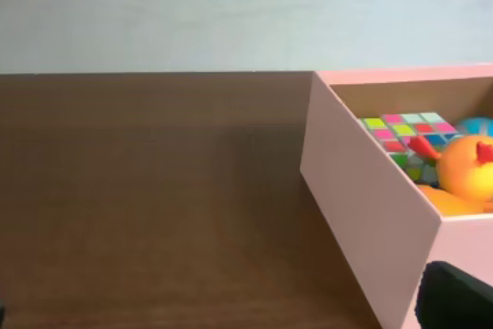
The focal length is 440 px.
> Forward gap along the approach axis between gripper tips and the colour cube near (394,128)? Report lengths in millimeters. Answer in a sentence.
The forward offset of the colour cube near (394,128) from the gripper's fingertips along the approach axis is 272 mm.
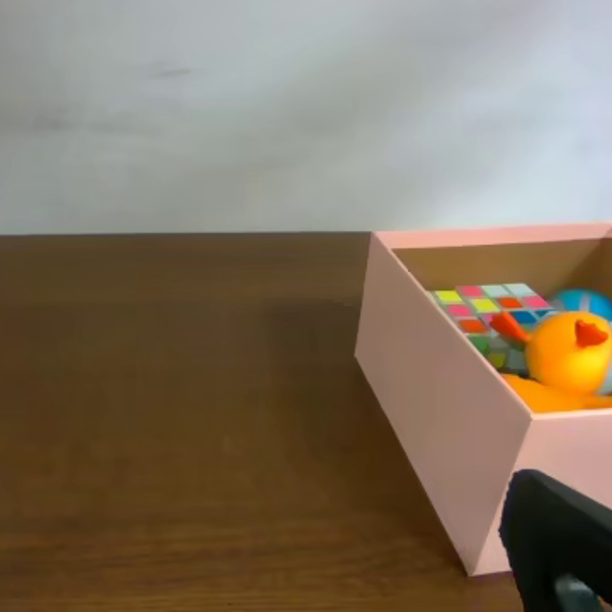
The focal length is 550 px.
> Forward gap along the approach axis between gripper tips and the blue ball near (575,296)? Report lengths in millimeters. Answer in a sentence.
The forward offset of the blue ball near (575,296) from the gripper's fingertips along the approach axis is 282 mm.
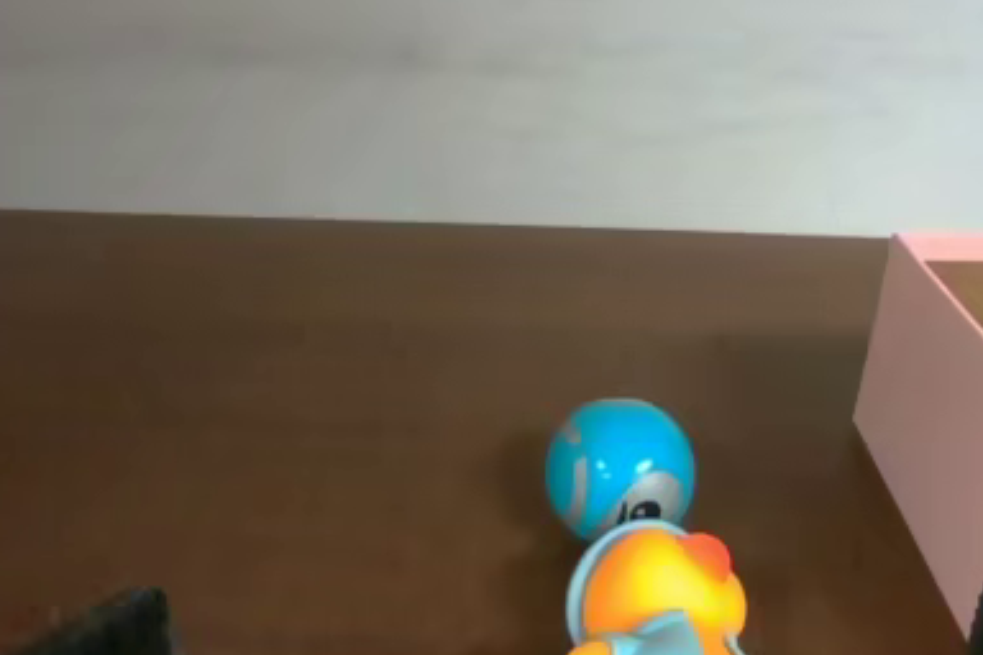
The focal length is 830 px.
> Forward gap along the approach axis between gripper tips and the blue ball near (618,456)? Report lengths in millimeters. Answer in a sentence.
The forward offset of the blue ball near (618,456) from the gripper's fingertips along the approach axis is 191 mm.
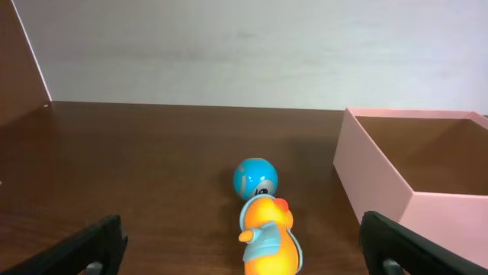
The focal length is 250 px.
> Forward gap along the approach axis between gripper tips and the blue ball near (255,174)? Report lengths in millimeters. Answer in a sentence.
The forward offset of the blue ball near (255,174) from the gripper's fingertips along the approach axis is 191 mm.
